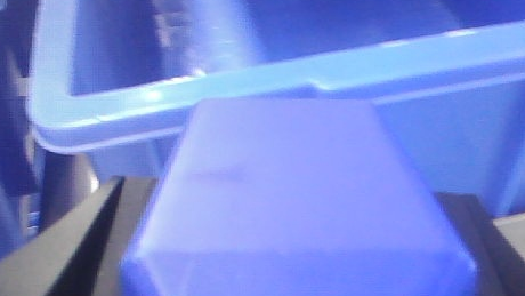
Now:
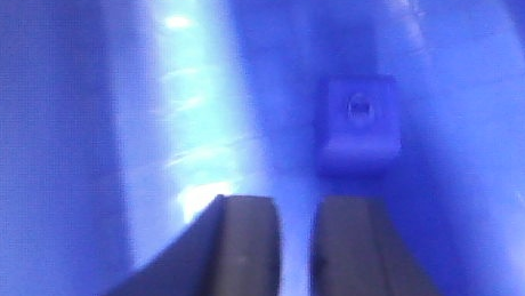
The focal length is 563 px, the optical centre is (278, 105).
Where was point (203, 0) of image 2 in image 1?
[228, 7]
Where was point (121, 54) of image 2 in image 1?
[166, 34]
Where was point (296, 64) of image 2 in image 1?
[296, 36]
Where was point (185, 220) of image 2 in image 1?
[211, 115]
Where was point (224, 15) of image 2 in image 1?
[242, 14]
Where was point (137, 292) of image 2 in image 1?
on the gripper
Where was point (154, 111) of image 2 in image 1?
[189, 61]
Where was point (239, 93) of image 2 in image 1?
[253, 51]
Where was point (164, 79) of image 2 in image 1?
[197, 45]
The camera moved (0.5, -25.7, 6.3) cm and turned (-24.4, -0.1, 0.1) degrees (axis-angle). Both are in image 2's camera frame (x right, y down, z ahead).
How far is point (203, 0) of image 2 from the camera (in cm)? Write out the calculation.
Match in image 1: (228, 7)
Lens distortion: small
Without the rotation = (228, 7) rotated by (24.4, 0.1, -0.1) degrees = (219, -279)
Shift in y = -279 − 0 = -279 px
Pixels from centre = -279 − 105 = -384 px
Depth = (focal length × move down − pixels from centre × move ahead) ÷ shift = (563 × (-25.7) − (-384) × 6.3) ÷ (-279) = (-14469.1 − (-2419.2)) ÷ (-279) = -12049.9 ÷ (-279) = 43.2 cm
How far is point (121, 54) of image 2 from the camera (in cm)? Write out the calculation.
Match in image 1: (166, 34)
Lens distortion: small
Without the rotation = (166, 34) rotated by (24.4, 0.1, -0.1) degrees = (148, -241)
Shift in y = -241 − 54 = -295 px
Pixels from centre = -241 − 105 = -346 px
Depth = (focal length × move down − pixels from centre × move ahead) ÷ shift = (563 × (-25.7) − (-346) × 6.3) ÷ (-295) = (-14469.1 − (-2179.8)) ÷ (-295) = -12289.3 ÷ (-295) = 41.7 cm
